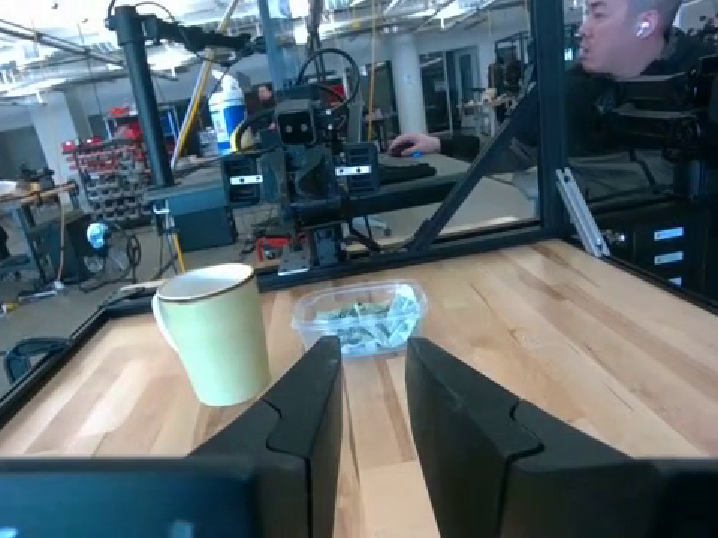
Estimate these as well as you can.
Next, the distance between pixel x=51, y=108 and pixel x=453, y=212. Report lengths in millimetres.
4045 millimetres
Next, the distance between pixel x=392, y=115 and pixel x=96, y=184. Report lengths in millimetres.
2226 millimetres
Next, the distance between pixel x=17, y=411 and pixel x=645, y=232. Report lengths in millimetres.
772 millimetres
